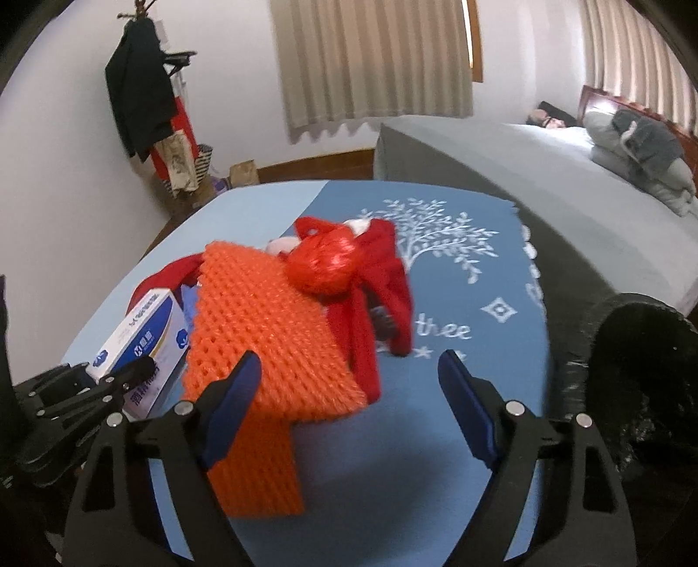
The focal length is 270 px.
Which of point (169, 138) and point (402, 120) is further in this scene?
point (402, 120)

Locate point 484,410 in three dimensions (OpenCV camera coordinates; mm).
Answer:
(41, 38, 68)

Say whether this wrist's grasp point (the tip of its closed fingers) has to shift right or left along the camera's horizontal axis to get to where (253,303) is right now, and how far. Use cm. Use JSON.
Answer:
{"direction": "left", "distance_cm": 6.1}

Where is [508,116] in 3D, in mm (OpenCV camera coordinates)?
(1538, -1658, 1878)

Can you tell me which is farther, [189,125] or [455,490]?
[189,125]

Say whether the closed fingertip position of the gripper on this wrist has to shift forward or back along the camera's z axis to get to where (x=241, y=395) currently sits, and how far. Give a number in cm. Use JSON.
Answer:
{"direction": "back", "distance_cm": 4.2}

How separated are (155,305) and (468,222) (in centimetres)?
36.7

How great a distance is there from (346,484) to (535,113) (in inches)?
121.53

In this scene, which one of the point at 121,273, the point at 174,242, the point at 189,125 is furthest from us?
the point at 189,125

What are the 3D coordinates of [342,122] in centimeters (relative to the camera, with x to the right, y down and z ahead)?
(-6.3, -128.1, 180.7)

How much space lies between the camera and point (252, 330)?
14.1 centimetres

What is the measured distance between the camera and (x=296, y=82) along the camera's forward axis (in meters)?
1.493

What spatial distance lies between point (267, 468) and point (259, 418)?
0.031 meters

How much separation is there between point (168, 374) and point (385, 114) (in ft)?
7.097

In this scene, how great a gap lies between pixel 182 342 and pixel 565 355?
0.314 m

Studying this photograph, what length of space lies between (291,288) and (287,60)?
2049 millimetres

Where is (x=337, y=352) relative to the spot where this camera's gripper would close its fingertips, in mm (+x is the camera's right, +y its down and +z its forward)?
(-9, 5, 35)

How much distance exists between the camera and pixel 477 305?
22.3 cm

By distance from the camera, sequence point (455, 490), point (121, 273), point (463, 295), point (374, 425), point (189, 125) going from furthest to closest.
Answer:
1. point (189, 125)
2. point (121, 273)
3. point (463, 295)
4. point (374, 425)
5. point (455, 490)

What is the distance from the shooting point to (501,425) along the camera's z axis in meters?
0.062

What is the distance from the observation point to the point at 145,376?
5.70 inches

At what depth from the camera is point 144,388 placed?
14.9 centimetres

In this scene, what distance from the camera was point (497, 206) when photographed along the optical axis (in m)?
0.363

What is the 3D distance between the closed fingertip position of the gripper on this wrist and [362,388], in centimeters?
4.5

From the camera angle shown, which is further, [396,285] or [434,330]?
[434,330]

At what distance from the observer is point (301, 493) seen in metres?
0.125

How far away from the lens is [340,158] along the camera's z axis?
1992 mm
